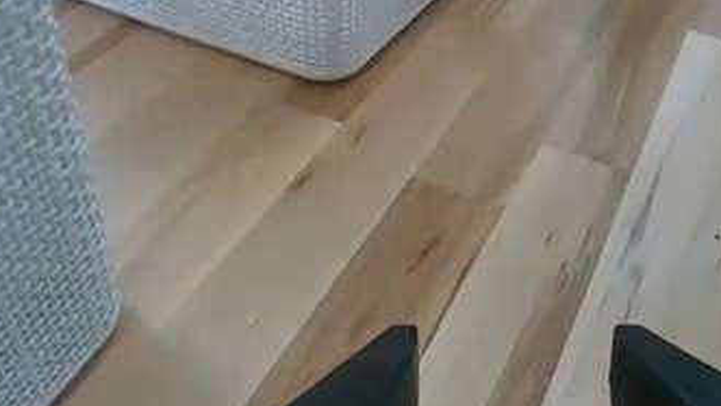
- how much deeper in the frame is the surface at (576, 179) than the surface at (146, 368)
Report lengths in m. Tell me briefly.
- Just about 0.064 metres.
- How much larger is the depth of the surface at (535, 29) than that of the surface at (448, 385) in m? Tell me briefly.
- 0.163 metres more distance.
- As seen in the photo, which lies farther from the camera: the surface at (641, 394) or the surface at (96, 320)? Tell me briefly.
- The surface at (96, 320), I'd say.
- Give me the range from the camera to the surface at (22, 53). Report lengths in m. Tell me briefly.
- Estimated at 0.175 metres.
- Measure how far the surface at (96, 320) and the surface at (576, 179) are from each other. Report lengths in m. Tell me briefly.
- Around 0.198 metres.
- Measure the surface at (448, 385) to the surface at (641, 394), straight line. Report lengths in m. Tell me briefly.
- Around 0.151 metres.
